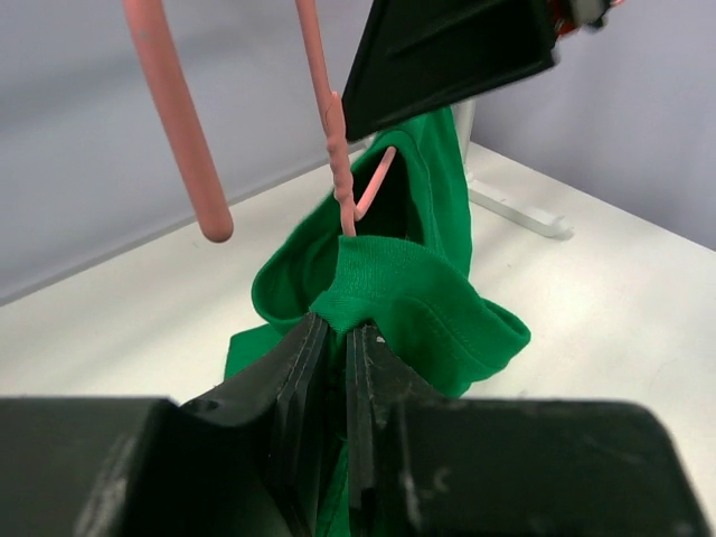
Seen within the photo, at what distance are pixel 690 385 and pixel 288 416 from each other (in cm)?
52.1

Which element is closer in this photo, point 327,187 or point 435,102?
point 435,102

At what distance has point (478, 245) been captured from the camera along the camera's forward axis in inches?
23.36

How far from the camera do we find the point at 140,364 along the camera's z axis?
44.1 cm

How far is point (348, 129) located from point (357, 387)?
0.384 ft

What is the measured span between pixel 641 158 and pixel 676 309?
26.6cm

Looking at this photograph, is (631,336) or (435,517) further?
(631,336)

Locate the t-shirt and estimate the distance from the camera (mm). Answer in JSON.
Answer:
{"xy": [414, 291], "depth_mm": 151}

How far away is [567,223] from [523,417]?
0.652 metres

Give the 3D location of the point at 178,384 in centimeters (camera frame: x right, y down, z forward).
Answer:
(-17.2, 10.7, 42.6)

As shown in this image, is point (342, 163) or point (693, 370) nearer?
point (342, 163)

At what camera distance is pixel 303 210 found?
640 millimetres

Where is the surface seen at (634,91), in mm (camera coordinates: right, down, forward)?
(407, -267, 625)

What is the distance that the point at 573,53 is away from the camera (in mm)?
662

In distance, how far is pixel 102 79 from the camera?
18.82 inches

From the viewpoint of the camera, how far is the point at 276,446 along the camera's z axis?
6.4 centimetres

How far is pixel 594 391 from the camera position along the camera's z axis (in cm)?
43.5

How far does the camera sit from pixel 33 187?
0.485m
